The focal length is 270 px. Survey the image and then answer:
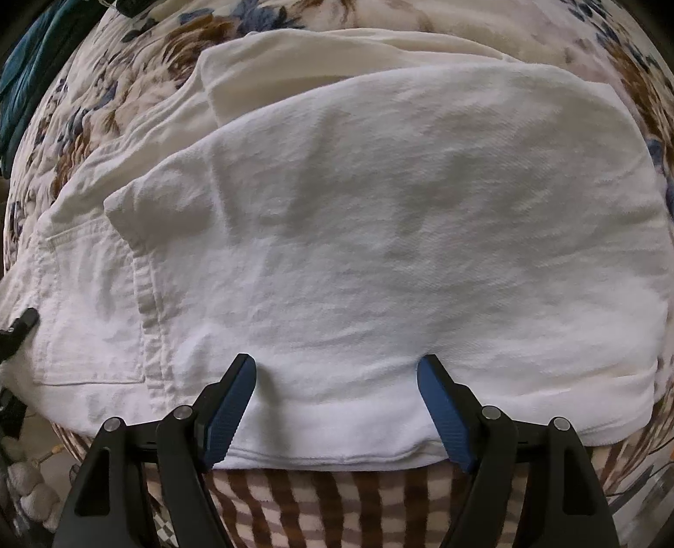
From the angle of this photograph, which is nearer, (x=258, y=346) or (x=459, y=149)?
(x=459, y=149)

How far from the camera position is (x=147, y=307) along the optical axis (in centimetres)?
13.1

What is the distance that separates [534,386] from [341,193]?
0.406 ft

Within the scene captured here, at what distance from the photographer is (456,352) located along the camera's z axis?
0.338 feet

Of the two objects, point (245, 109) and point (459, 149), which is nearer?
point (459, 149)

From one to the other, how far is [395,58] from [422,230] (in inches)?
3.28

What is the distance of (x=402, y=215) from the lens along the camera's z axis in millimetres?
95

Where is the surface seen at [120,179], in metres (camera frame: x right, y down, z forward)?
(-0.156, -0.070, 0.137)

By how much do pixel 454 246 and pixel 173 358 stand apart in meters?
0.157

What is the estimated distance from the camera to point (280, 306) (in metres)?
0.113

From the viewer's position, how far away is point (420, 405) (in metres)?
0.105

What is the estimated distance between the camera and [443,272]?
3.78 inches

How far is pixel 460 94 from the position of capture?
0.074 metres

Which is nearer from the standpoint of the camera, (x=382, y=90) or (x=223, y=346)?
(x=382, y=90)

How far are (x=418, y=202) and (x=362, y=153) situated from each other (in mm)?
27

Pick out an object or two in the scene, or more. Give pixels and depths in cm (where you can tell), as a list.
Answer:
- back pocket (90,306)
- white pants (381,232): 9.8 cm

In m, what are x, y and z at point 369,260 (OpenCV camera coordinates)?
(0.013, -0.005, 0.102)

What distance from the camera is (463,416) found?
0.221 feet
